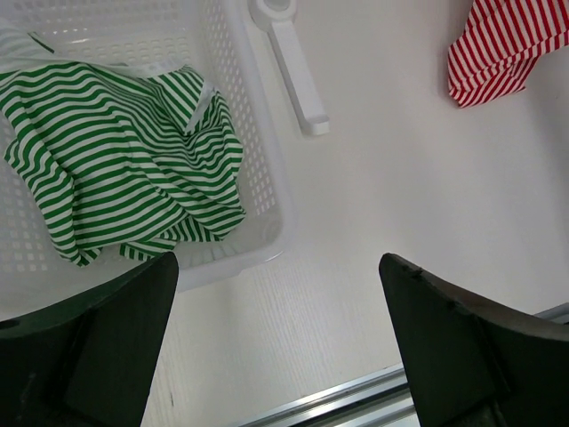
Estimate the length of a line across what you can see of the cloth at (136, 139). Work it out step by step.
Real size ~ 19.9 cm
Opposite edges: (8, 145), (235, 135)
Size in pixels = sqrt((235 - 8)**2 + (145 - 135)**2) = 227 px
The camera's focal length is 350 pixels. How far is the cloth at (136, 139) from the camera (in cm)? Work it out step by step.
Distance = focal length * real size / size in pixels = 350 * 19.9 / 227 = 30.7 cm
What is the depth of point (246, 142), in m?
0.350
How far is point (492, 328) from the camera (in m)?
0.071
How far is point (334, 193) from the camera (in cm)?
43.2
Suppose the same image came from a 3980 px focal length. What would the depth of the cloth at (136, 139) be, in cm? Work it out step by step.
Distance = focal length * real size / size in pixels = 3980 * 19.9 / 227 = 348.9 cm
